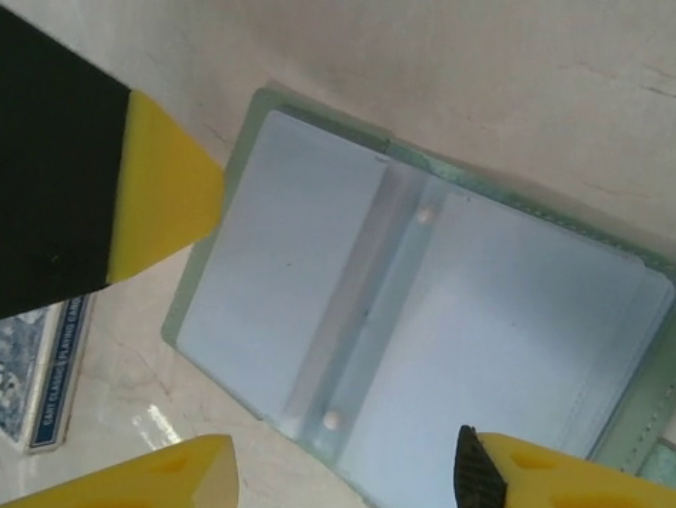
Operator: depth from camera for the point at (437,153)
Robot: 6.7 in
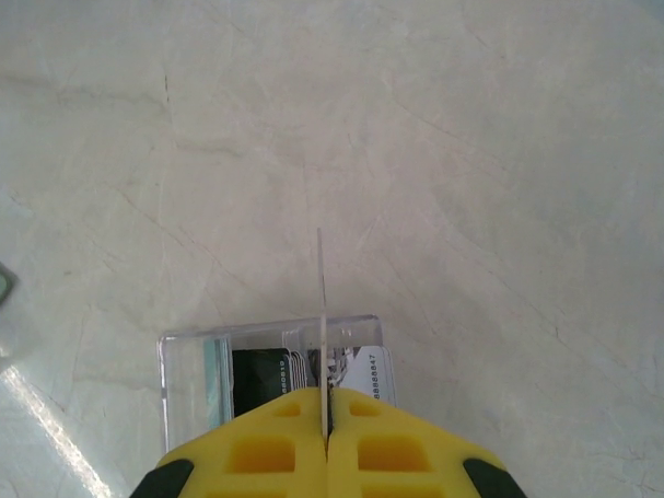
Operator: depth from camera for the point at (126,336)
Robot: 9.4 in
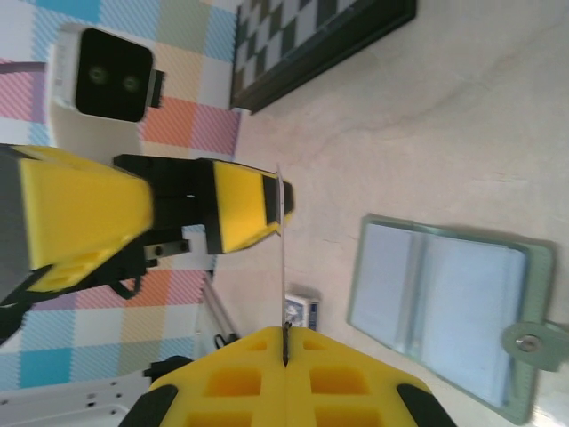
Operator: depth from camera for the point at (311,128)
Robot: 16.9 in
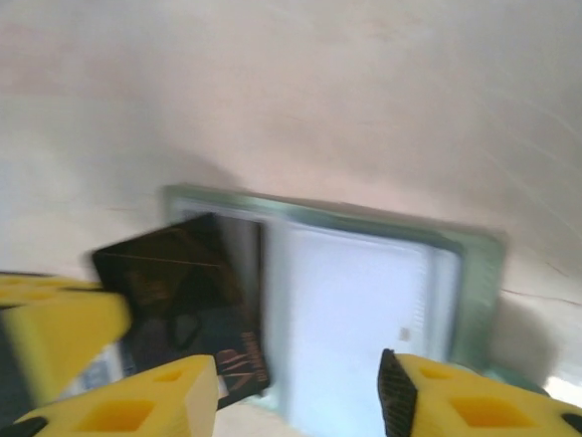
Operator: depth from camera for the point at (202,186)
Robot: 7.6 in
